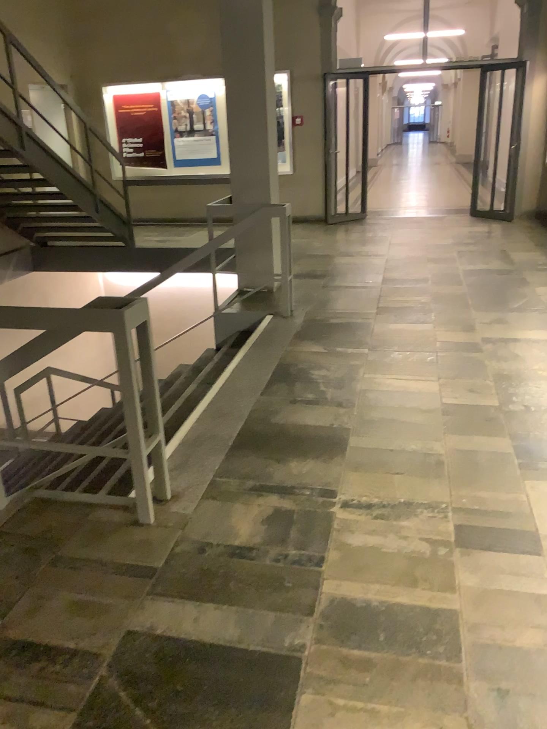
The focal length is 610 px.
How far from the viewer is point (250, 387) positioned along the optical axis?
3.78 meters

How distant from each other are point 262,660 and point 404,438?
153 centimetres

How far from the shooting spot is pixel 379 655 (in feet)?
5.91

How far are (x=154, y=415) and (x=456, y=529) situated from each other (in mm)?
1276

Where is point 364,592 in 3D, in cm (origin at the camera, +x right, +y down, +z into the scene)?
(31, 80, 205)

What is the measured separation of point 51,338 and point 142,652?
1184 millimetres

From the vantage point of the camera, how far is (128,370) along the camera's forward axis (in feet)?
7.72

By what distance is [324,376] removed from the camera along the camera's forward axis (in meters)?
3.89

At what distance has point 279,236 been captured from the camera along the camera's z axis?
488 centimetres

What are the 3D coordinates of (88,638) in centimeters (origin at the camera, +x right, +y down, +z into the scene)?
(-58, 88, 191)

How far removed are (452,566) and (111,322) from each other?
1.53 metres

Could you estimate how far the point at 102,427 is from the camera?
424 cm

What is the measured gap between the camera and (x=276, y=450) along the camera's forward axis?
3018 millimetres

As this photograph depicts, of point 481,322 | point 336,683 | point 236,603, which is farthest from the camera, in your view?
point 481,322

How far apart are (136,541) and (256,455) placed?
0.80m

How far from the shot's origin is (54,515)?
2527 millimetres

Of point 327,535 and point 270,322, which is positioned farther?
point 270,322

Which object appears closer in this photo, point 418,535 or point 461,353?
point 418,535

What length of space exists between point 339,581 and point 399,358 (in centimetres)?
222

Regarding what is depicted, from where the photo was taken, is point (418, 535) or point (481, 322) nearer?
point (418, 535)

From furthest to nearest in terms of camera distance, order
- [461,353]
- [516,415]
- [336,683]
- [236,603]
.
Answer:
[461,353], [516,415], [236,603], [336,683]

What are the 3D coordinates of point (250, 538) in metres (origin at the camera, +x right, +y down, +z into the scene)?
(-0.08, 0.71, 2.36)

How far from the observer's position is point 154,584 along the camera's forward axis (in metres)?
2.13
